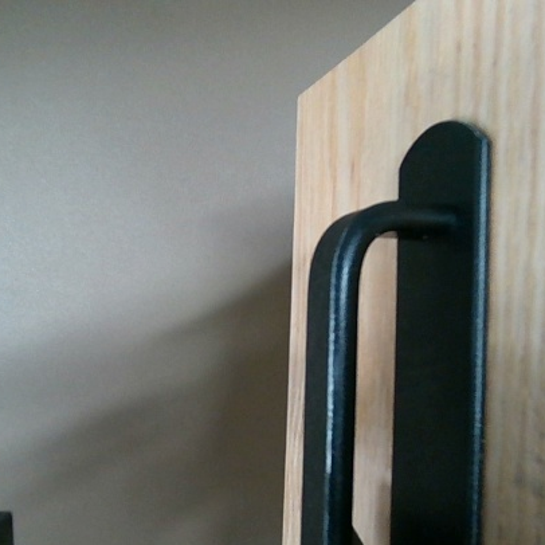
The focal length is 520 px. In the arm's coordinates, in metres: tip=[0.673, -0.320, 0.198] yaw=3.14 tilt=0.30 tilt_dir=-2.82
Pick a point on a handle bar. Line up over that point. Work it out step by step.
Handle bar: at (336, 402)
Where the gripper would land: (103, 394)
Offset right in the picture ≈ 0.022 m
Offset up in the picture ≈ 0.042 m
Picture right, in the arm's axes = (cos(yaw), sin(yaw)) = (cos(3.14), sin(3.14)) = (-1.000, 0.002)
Picture up, in the arm's axes = (-sin(yaw), cos(yaw)) = (-0.002, -1.000)
Move = offset right · picture right + offset up · picture up = 0.022 · (-1.000, 0.002) + 0.042 · (-0.002, -1.000) = (-0.022, -0.042) m
Goal = tip + move = (0.673, -0.320) + (-0.022, -0.042) = (0.651, -0.362) m
Distance to move = √((-0.022)² + (-0.042)²) = 0.047 m
Lined up before the move (within 0.02 m)? 0.047 ≥ 0.02, so no
